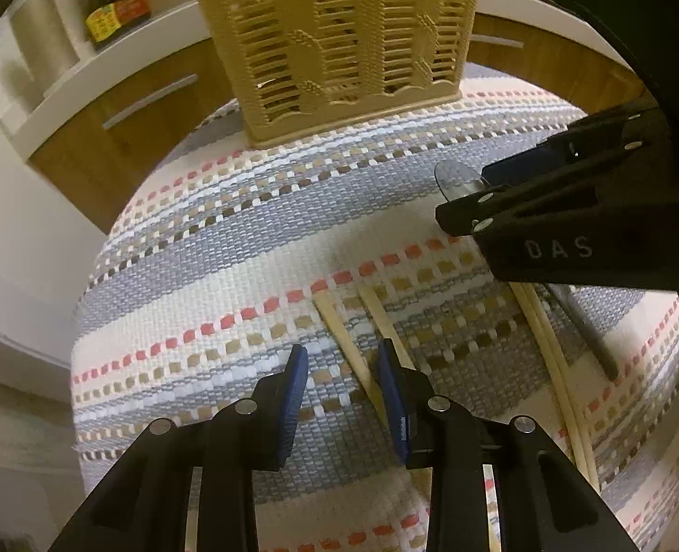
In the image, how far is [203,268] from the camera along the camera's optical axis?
0.497 feet

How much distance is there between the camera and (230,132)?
20.3cm

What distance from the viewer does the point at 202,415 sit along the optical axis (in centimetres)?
11.8

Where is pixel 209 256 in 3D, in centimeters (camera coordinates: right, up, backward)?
(-7.5, 1.2, -15.4)

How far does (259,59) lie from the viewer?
128 mm

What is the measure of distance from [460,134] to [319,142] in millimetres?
103

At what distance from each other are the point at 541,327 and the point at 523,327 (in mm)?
12

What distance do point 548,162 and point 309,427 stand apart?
6.69 inches

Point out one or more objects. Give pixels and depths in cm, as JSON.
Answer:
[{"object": "metal spoon", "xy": [457, 177], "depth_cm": 16.2}, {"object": "beige slatted basket", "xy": [344, 50], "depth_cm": 13.7}, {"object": "striped woven mat", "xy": [232, 261], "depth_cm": 15.2}]

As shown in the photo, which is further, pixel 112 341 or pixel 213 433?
pixel 112 341

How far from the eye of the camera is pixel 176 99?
262 mm

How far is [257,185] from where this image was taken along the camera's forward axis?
0.569ft

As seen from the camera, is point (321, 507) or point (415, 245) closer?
point (321, 507)

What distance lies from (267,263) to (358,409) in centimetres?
8.6

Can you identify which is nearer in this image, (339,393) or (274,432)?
(274,432)

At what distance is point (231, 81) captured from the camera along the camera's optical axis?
138 mm

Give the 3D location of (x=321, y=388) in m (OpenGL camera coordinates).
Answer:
(-0.008, -0.049, -0.121)

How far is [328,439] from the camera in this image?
0.364ft
